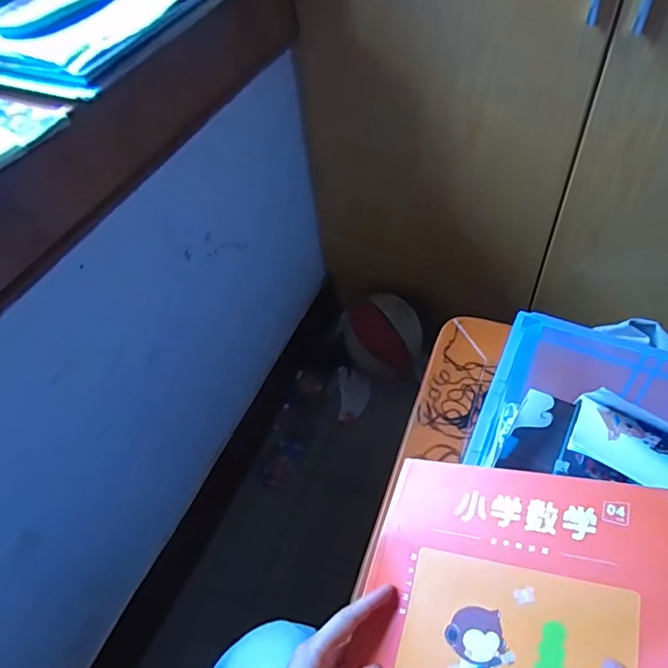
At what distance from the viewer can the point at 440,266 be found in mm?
1139

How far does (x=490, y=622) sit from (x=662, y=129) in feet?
2.53

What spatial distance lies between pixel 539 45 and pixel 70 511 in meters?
0.95

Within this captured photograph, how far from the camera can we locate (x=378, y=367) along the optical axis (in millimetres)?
1282

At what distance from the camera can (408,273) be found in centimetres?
117.3

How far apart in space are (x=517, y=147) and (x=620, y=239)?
0.26 meters

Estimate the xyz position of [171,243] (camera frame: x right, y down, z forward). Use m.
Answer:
(-0.227, -0.128, 0.800)

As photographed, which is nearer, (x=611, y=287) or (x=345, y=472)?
(x=611, y=287)

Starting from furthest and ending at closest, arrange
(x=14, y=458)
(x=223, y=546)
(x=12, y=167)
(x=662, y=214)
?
1. (x=223, y=546)
2. (x=662, y=214)
3. (x=14, y=458)
4. (x=12, y=167)

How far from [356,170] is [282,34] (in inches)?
10.30

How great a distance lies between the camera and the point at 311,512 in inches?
45.61

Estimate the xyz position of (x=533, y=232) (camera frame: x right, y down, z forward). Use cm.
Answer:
(40.2, -20.1, 100.3)

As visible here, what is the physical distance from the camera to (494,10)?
755 millimetres

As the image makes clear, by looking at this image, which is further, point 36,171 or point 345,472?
point 345,472

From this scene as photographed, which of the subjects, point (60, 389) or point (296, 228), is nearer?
point (60, 389)

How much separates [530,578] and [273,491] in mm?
868

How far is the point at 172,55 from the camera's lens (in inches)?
27.04

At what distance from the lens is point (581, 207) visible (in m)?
0.91

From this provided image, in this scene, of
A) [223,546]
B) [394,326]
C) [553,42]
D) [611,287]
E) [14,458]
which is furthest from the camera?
[394,326]

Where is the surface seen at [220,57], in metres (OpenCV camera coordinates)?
(-0.149, -0.380, 0.772)

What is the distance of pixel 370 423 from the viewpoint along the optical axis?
1.23 m

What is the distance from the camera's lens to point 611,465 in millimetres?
496

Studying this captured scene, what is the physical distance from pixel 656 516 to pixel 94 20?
784mm
